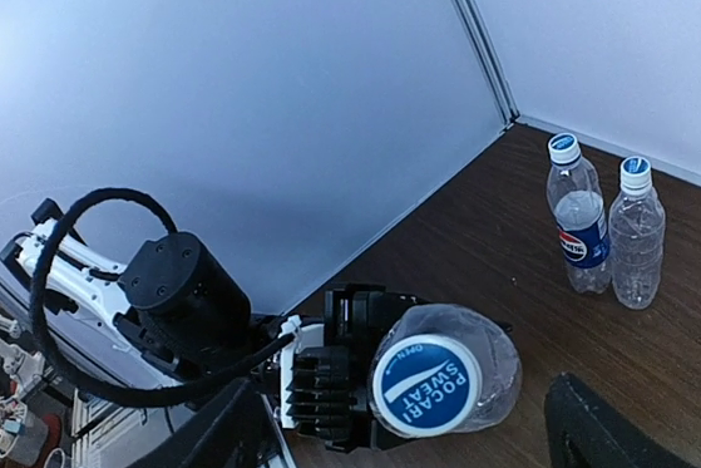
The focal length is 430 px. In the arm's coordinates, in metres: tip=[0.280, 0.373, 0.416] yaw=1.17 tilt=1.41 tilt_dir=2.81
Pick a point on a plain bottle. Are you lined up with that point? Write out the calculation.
Plain bottle: at (637, 212)
Going straight down, the gripper lands: below the image
Error right in the image ≈ 0.151 m
Error up in the image ≈ 0.240 m
Image right, in the arm's axes = (cos(yaw), sin(yaw)) = (cos(1.17), sin(1.17)) = (0.390, 0.921)
Image up, in the arm's axes = (-sin(yaw), cos(yaw)) = (-0.921, 0.390)
Move = error right × image right + error up × image up = 0.151 × (0.390, 0.921) + 0.240 × (-0.921, 0.390) = (-0.162, 0.233) m
New position = tip + move = (0.280, 0.373) + (-0.162, 0.233) = (0.118, 0.606) m
Distance to move = √((-0.162)² + 0.233²) = 0.284 m
Lined up (within 0.02 m)? 0.284 ≥ 0.02, so no
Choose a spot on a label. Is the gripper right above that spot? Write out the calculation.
Label: at (585, 246)
Going straight down, the gripper lands: below the image
Error right in the image ≈ 0.097 m
Error up in the image ≈ 0.279 m
Image right, in the arm's axes = (cos(yaw), sin(yaw)) = (cos(1.17), sin(1.17)) = (0.390, 0.921)
Image up, in the arm's axes = (-sin(yaw), cos(yaw)) = (-0.921, 0.390)
Move = error right × image right + error up × image up = 0.097 × (0.390, 0.921) + 0.279 × (-0.921, 0.390) = (-0.219, 0.198) m
New position = tip + move = (0.280, 0.373) + (-0.219, 0.198) = (0.061, 0.571) m
Distance to move = √((-0.219)² + 0.198²) = 0.295 m
Lined up (within 0.02 m)? 0.295 ≥ 0.02, so no
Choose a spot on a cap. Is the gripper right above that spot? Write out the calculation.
Cap: at (635, 168)
Going straight down, the gripper lands: below the image
Error right in the image ≈ 0.157 m
Error up in the image ≈ 0.251 m
Image right, in the arm's axes = (cos(yaw), sin(yaw)) = (cos(1.17), sin(1.17)) = (0.390, 0.921)
Image up, in the arm's axes = (-sin(yaw), cos(yaw)) = (-0.921, 0.390)
Move = error right × image right + error up × image up = 0.157 × (0.390, 0.921) + 0.251 × (-0.921, 0.390) = (-0.170, 0.242) m
New position = tip + move = (0.280, 0.373) + (-0.170, 0.242) = (0.110, 0.615) m
Distance to move = √((-0.170)² + 0.242²) = 0.296 m
Lined up (within 0.02 m)? 0.296 ≥ 0.02, so no
